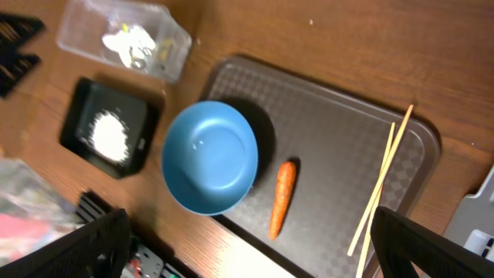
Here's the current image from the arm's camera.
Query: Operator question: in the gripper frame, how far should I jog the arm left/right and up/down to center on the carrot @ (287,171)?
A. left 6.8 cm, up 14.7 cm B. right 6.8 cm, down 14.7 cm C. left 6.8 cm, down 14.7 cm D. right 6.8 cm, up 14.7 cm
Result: B.
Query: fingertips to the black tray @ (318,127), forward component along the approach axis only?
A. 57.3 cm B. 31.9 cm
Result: B.
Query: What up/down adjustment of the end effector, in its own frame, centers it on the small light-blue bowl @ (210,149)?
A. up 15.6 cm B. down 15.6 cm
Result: B.
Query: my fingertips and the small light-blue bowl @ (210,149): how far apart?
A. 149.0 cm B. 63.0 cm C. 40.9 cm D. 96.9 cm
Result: C.
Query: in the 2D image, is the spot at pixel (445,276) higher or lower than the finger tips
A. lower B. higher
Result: A.
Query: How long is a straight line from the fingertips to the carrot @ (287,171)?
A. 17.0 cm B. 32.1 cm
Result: B.
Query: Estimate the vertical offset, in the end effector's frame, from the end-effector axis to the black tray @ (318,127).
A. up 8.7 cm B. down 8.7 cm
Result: B.
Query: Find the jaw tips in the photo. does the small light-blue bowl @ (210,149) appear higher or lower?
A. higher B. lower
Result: A.
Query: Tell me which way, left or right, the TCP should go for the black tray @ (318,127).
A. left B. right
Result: B.
